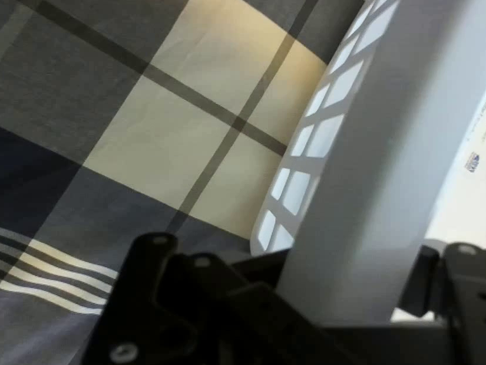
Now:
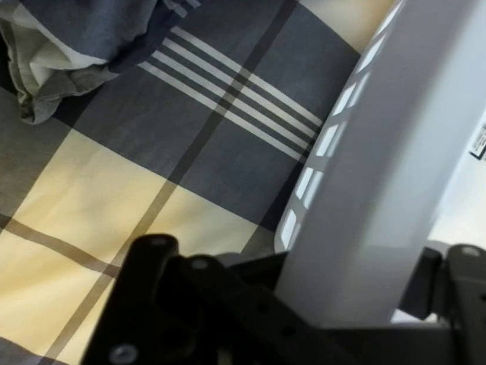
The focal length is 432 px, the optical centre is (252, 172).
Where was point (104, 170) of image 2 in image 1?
[233, 19]
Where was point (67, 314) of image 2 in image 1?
[198, 170]
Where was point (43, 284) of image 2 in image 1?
[175, 137]
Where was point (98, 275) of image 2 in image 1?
[227, 129]
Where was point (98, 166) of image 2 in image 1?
[227, 16]
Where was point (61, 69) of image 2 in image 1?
out of view
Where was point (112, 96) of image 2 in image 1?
out of view
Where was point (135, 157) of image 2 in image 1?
[261, 8]
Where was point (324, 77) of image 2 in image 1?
out of view
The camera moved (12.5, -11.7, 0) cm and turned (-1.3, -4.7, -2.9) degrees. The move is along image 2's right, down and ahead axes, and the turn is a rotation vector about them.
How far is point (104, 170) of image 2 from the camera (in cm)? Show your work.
In image 1: (233, 19)
Lens distortion: small
Without the rotation = (233, 19) rotated by (1.3, 4.7, 2.9) degrees = (277, 8)
Disparity in x = 277 − 104 = 173 px
Pixels from centre = 277 − 252 = 25 px
Depth = (focal length × move right − pixels from centre × move ahead) ÷ disparity = (432 × 12.5 − 25 × 0) ÷ 173 = (5400 − 0) ÷ 173 = 5400 ÷ 173 = 31.2 cm
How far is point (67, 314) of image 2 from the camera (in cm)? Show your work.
In image 1: (198, 170)
Lens distortion: small
Without the rotation = (198, 170) rotated by (1.3, 4.7, 2.9) degrees = (234, 158)
Disparity in x = 234 − 67 = 167 px
Pixels from centre = 234 − 252 = -18 px
Depth = (focal length × move right − pixels from centre × move ahead) ÷ disparity = (432 × 12.5 − (-18) × 0) ÷ 167 = (5400 − 0) ÷ 167 = 5400 ÷ 167 = 32.3 cm
